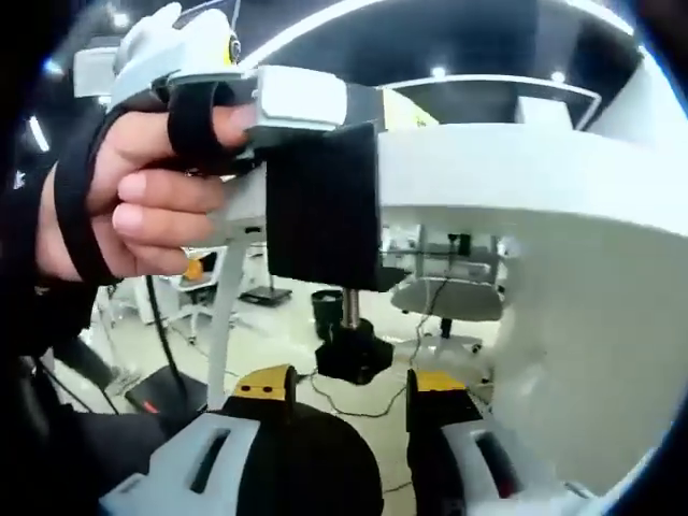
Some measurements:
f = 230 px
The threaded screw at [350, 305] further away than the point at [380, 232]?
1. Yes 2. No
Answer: 1.
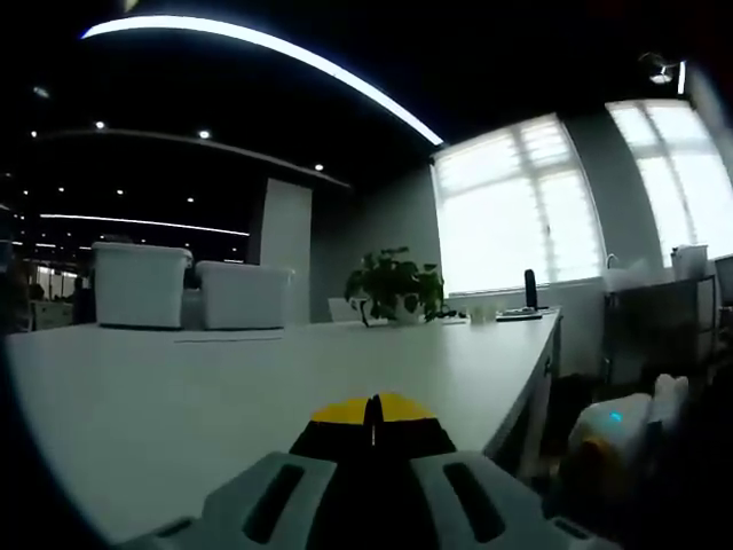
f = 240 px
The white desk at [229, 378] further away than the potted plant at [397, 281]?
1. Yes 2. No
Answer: 2.
